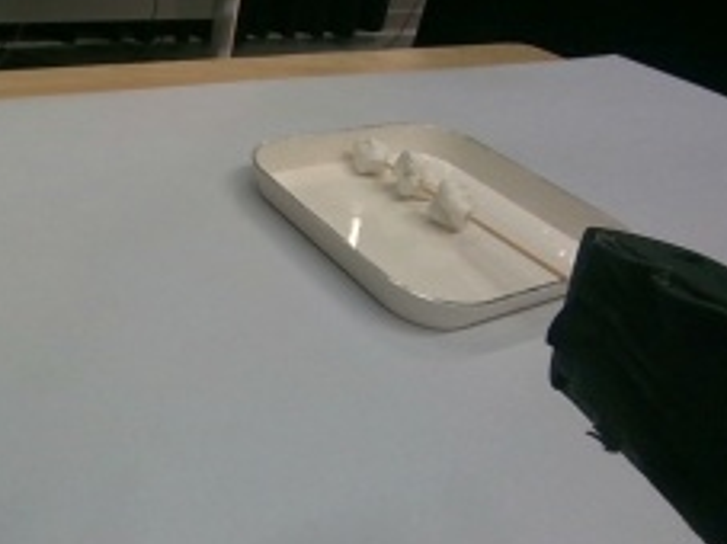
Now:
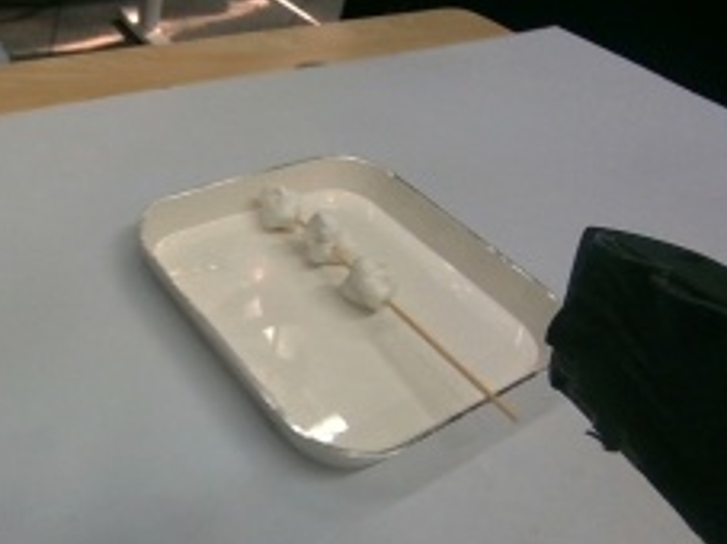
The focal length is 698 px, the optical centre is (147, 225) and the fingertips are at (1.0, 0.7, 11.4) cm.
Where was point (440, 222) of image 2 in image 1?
[510, 171]
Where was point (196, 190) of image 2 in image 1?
[300, 137]
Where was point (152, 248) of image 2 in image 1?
[267, 171]
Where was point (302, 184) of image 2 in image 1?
[389, 142]
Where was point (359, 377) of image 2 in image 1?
[448, 274]
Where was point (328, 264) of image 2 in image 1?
[413, 198]
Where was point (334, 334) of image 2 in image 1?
[424, 245]
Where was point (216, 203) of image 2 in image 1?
[316, 149]
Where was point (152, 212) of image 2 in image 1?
[263, 150]
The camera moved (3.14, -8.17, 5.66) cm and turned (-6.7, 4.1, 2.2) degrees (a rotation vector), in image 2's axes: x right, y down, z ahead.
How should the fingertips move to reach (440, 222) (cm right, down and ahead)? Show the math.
Match in image 1: (510, 171)
Lens distortion: small
Corrected for the turn = (510, 171) rotated by (6.7, -4.1, -2.2) degrees = (450, 78)
Disparity in y = 78 − 222 = -144 px
Pixels from centre = 78 − 225 = -147 px
Depth = (focal length × move down − pixels from centre × move ahead) / disparity = (698 × (-8.17) − (-147) × 5.66) / (-144) = (-5702.66 − (-832.02)) / (-144) = -4870.64 / (-144) = 33.8 cm
Right of the camera = (x − centre x) × depth / focal length = (440 − 147) × 33.8 / 698 = 14.2 cm
Down from the camera = (y − centre y) × depth / focal length = (222 − 225) × 33.8 / 698 = -0.1 cm
Offset = (right, down, depth) − fingertips = (14.2, -0.1, 33.8) − (1.0, 0.7, 11.4) = (13.2, -0.8, 22.4) cm
Between the fingers? no
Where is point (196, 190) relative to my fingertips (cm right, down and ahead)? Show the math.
Match in image 1: (300, 137)
Lens distortion: small
Corrected for the turn = (300, 137) rotated by (6.7, -4.1, -2.2) degrees = (246, 49)
Disparity in y = 49 − 190 = -141 px
Pixels from centre = 49 − 225 = -176 px
Depth = (focal length × move down − pixels from centre × move ahead) / disparity = (698 × (-8.17) − (-176) × 5.66) / (-141) = (-5702.66 − (-996.16)) / (-141) = -4706.5 / (-141) = 33.4 cm
Right of the camera = (x − centre x) × depth / focal length = (196 − 147) × 33.4 / 698 = 2.3 cm
Down from the camera = (y − centre y) × depth / focal length = (190 − 225) × 33.4 / 698 = -1.7 cm
Offset = (right, down, depth) − fingertips = (2.3, -1.7, 33.4) − (1.0, 0.7, 11.4) = (1.3, -2.4, 22.0) cm
Between the fingers? no
